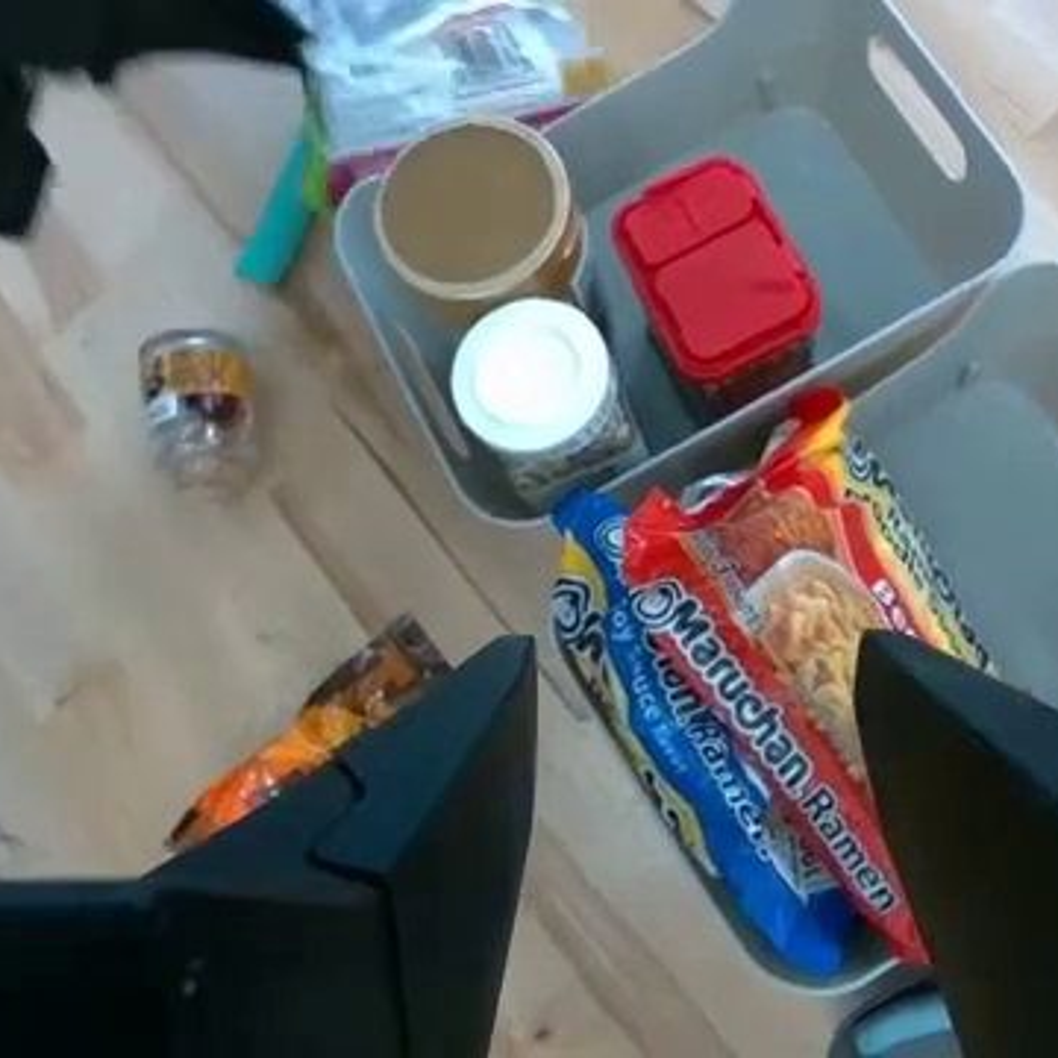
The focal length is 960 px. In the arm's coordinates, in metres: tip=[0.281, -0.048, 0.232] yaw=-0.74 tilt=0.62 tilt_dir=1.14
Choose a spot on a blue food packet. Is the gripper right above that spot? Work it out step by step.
Blue food packet: at (739, 839)
Where the gripper would land: (777, 712)
Offset right in the picture ~ -0.009 m
Offset up in the picture ~ -0.029 m
Picture right, in the arm's axes = (cos(yaw), sin(yaw)) = (cos(-0.74), sin(-0.74)) = (0.738, -0.674)
Picture up, in the arm's axes = (-sin(yaw), cos(yaw)) = (0.674, 0.738)
Move = offset right * picture right + offset up * picture up = -0.009 * (0.738, -0.674) + (-0.029) * (0.674, 0.738) = (-0.026, -0.015) m
New position = tip + move = (0.281, -0.048) + (-0.026, -0.015) = (0.255, -0.063) m
Distance to move = sqrt((-0.026)**2 + (-0.015)**2) = 0.030 m
Lined up (within 0.02 m)? 0.030 >= 0.02, so no
